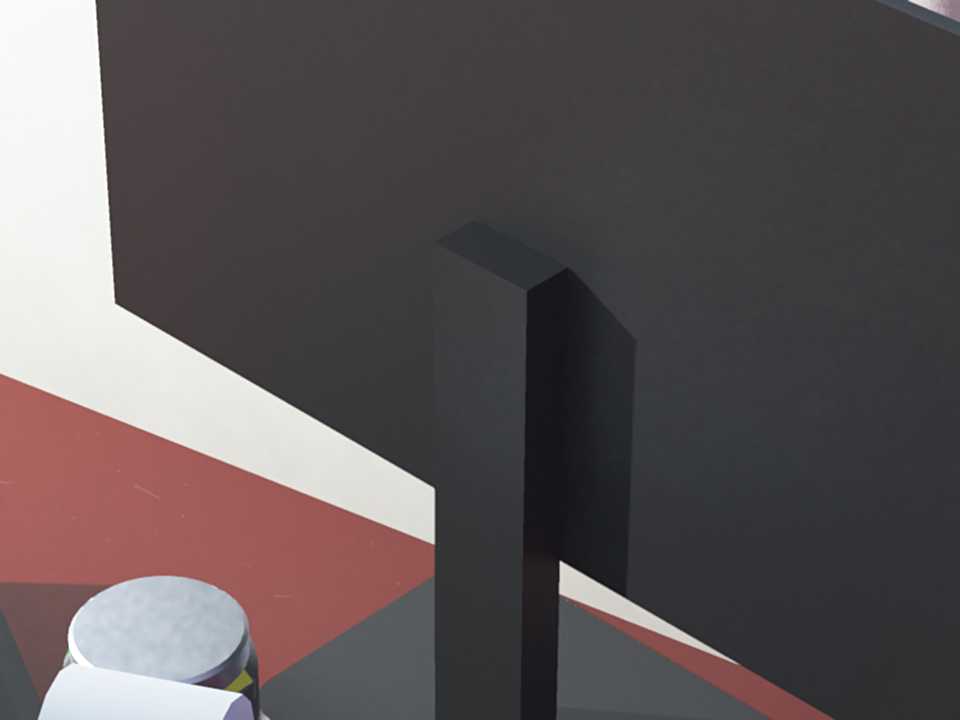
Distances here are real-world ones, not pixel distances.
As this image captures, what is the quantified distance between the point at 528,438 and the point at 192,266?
248 millimetres

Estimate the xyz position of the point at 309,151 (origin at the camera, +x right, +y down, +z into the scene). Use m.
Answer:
(-0.077, -0.095, 1.573)

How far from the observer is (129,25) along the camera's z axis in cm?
163.2

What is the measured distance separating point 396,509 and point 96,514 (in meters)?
0.294

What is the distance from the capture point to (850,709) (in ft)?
4.808

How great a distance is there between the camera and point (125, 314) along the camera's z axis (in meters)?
2.102

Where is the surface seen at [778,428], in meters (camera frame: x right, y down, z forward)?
(0.123, 0.028, 1.424)

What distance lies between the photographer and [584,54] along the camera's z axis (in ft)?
4.639

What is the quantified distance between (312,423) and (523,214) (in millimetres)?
594

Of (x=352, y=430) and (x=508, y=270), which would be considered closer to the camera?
(x=508, y=270)

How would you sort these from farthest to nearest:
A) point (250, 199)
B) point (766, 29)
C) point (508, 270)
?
1. point (250, 199)
2. point (508, 270)
3. point (766, 29)

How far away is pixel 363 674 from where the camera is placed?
1674 millimetres

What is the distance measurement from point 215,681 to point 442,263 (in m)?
0.205

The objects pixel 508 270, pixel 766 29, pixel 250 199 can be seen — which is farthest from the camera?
pixel 250 199

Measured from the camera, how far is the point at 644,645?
169.5 cm

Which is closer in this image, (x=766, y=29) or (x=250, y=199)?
(x=766, y=29)

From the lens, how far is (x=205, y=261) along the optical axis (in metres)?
1.668

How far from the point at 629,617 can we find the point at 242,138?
49.8 cm

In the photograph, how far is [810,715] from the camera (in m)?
1.669

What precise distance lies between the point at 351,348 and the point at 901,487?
0.326 meters

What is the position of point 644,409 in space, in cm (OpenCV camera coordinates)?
(7.0, 2.1, 148.0)

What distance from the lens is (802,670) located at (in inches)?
58.16
